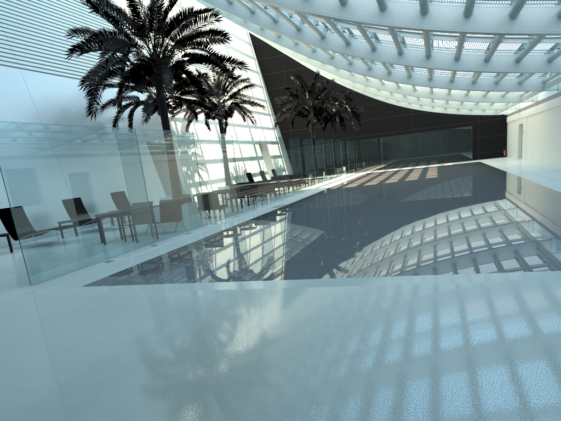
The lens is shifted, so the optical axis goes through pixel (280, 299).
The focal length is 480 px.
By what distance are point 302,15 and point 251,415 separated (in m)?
14.7

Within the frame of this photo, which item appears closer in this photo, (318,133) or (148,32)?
(148,32)

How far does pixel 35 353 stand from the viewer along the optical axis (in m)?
4.70

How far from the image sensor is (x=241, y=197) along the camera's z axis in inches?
662

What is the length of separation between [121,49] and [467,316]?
12.9 meters

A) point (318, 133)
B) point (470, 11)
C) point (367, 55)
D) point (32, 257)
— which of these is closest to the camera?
point (32, 257)

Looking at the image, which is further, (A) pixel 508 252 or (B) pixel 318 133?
(B) pixel 318 133

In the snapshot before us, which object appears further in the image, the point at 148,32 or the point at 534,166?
the point at 534,166

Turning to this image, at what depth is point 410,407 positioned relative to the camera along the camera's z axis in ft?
9.64

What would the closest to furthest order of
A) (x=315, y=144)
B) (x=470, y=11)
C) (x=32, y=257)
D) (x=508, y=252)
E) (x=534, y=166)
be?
(x=508, y=252), (x=32, y=257), (x=470, y=11), (x=534, y=166), (x=315, y=144)

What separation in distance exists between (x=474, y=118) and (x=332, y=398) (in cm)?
4135

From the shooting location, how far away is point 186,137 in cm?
1317

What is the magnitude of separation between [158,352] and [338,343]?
1642mm

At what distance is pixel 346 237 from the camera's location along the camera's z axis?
31.6 feet

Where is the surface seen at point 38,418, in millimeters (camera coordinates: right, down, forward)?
(-1695, 834, 3348)

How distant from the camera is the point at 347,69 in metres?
23.0

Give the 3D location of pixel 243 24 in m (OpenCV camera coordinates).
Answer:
(-1.84, -13.68, 23.77)

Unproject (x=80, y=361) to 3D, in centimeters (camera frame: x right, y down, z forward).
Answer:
(-182, 56, 435)

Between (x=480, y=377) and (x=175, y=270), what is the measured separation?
19.7 feet

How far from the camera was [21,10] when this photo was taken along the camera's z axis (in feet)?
57.0

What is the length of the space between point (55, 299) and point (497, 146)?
39.8 meters

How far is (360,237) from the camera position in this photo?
9430mm

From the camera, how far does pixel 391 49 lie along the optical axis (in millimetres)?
16780
